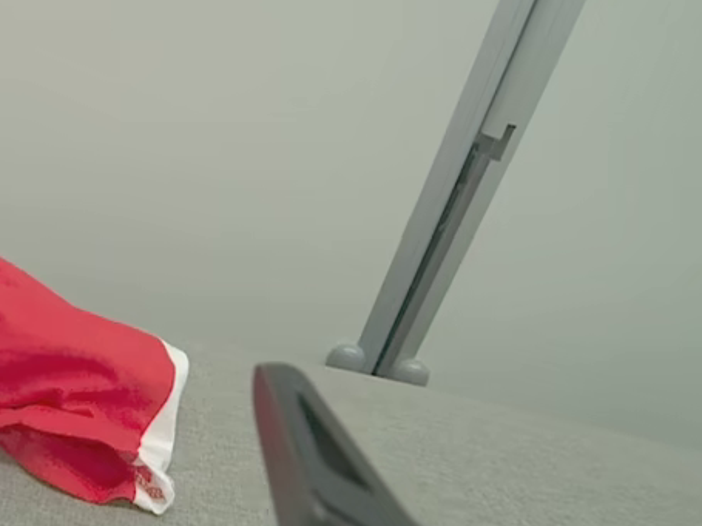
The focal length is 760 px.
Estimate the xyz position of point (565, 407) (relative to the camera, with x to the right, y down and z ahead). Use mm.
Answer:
(233, 165, 944)

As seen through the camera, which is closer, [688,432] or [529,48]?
[529,48]

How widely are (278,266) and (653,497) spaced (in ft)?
1.376

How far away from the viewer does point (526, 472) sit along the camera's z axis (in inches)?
18.34

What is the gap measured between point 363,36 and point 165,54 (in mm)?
181

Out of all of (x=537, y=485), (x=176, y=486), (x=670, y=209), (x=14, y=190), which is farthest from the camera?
(x=670, y=209)

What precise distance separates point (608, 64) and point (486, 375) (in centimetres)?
33.4

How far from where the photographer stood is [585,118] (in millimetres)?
822

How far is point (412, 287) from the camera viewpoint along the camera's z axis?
0.871 m

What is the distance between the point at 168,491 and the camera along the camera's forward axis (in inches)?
12.12

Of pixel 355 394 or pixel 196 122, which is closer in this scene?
pixel 355 394

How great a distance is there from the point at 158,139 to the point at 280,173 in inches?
4.94

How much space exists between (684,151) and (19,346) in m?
0.723

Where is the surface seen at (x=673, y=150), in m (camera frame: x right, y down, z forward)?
(0.297, -0.105, 0.849)

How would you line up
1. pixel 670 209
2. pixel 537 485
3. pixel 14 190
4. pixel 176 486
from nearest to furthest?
pixel 176 486, pixel 537 485, pixel 14 190, pixel 670 209

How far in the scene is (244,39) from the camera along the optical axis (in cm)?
72.2

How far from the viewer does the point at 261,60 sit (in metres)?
0.733

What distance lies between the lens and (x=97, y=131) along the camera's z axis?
71.8 cm

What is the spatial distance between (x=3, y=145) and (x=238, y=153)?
23.2 centimetres

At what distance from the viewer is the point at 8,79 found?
681 millimetres

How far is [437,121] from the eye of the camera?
793 millimetres

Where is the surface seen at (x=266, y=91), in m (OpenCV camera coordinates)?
(-0.081, -0.163, 0.743)

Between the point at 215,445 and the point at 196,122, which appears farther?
the point at 196,122
